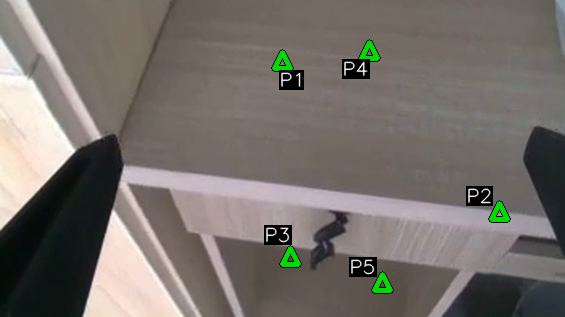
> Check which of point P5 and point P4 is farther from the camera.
That would be point P5.
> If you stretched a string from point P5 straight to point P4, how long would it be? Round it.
Around 0.54 m, point to point.
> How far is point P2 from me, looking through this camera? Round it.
0.34 m from the camera.
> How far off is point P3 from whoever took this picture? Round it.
0.89 m or so.
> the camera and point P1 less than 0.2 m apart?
No.
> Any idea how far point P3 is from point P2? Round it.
About 0.58 m.
